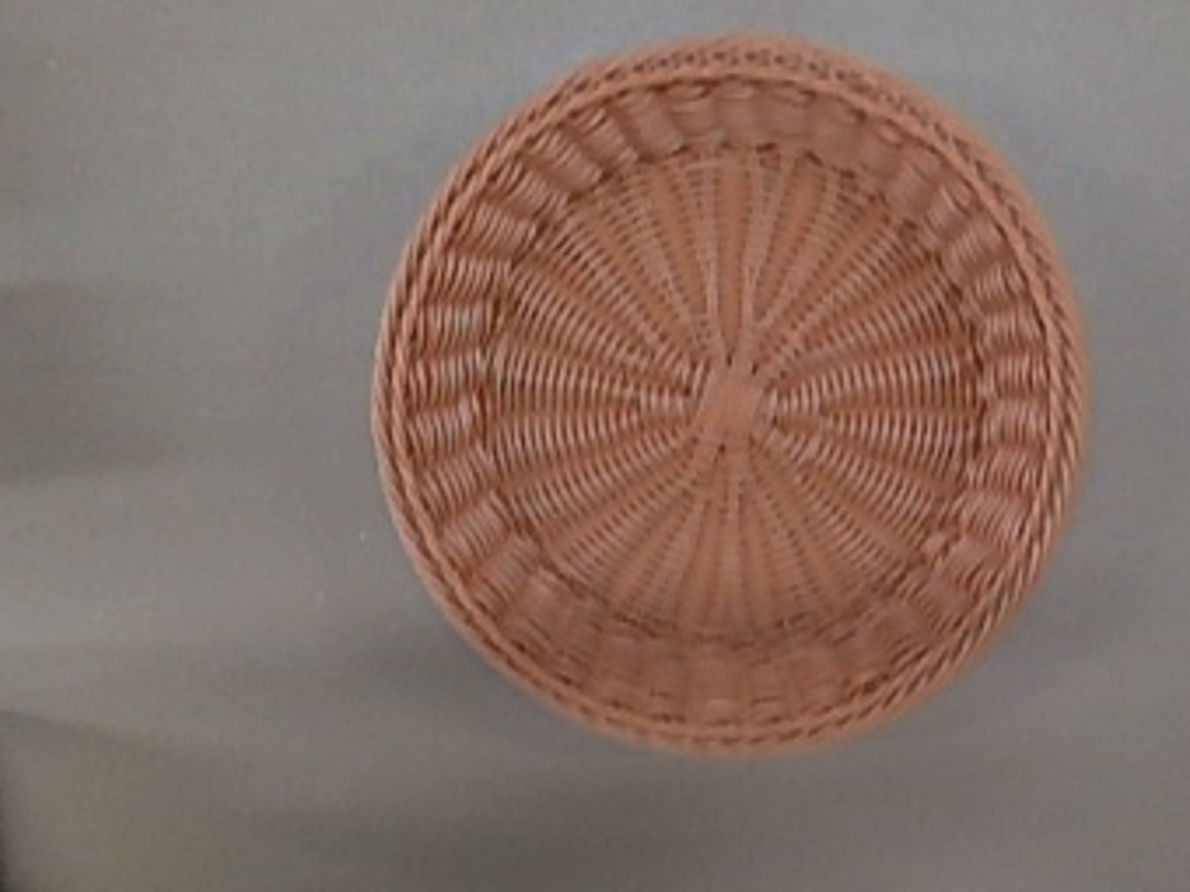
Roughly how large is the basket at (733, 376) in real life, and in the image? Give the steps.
Physical size ≈ 29.0 cm
Edge pixels: (535, 690), (929, 99)
Size in the image = √((929 − 535)² + (690 − 99)²) = 710 px
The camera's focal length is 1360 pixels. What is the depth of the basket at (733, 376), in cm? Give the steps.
Depth = focal length × physical size / size in the image = 1360 × 29.0 / 710 = 55.5 cm
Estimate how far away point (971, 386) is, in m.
0.594
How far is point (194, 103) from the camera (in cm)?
58.0
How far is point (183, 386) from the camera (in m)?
0.606
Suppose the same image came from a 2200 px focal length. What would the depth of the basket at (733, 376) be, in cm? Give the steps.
Depth = focal length × physical size / size in the image = 2200 × 29.0 / 710 = 89.9 cm
